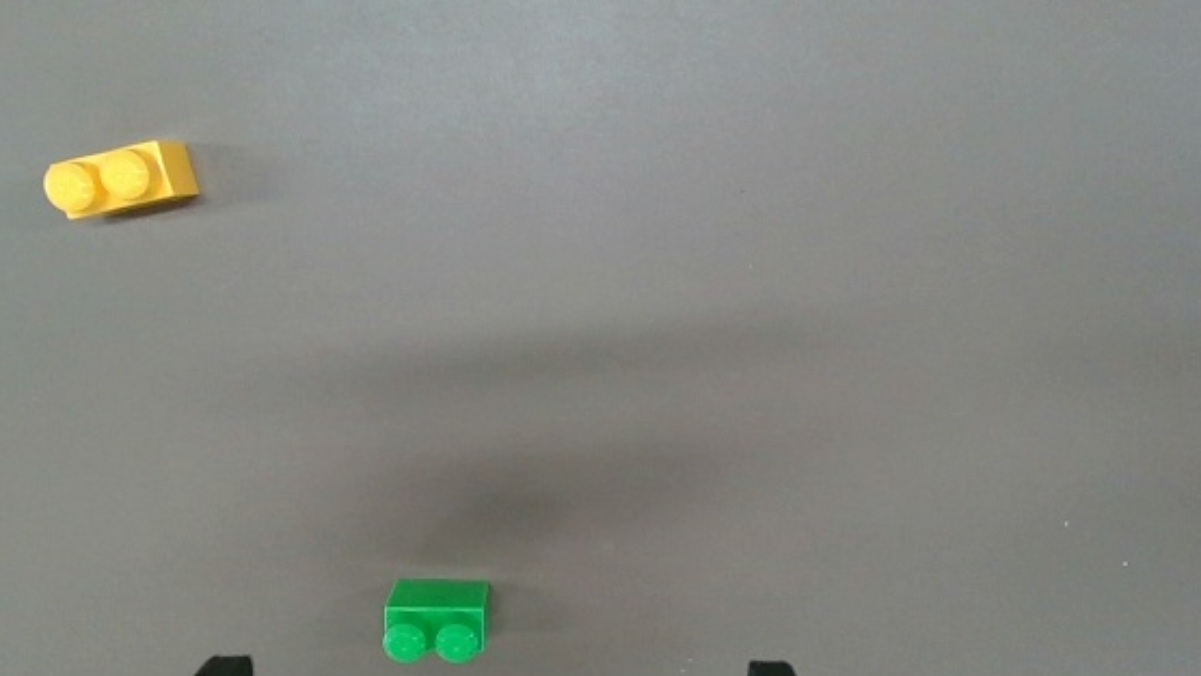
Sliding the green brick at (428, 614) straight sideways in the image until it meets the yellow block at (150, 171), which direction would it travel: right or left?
Left.
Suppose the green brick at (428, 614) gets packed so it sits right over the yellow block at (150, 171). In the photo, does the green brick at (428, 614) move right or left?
Left.
